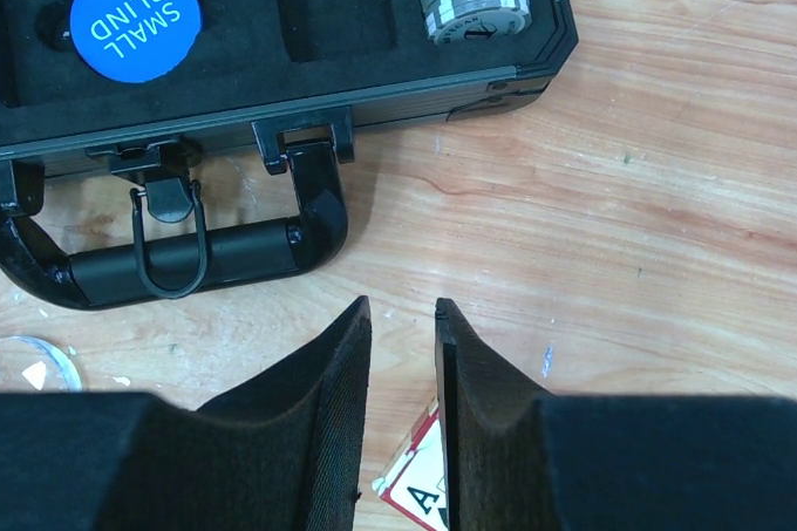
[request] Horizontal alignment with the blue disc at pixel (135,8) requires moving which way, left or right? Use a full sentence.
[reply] The blue disc at pixel (135,8) lies to the gripper's left.
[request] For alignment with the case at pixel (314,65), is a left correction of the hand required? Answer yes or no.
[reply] Yes.
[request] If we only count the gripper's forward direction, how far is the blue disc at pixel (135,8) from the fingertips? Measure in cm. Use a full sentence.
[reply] The forward distance from the fingertips along the approach axis to the blue disc at pixel (135,8) is 12 cm.
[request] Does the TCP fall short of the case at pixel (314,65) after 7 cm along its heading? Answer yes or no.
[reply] Yes.
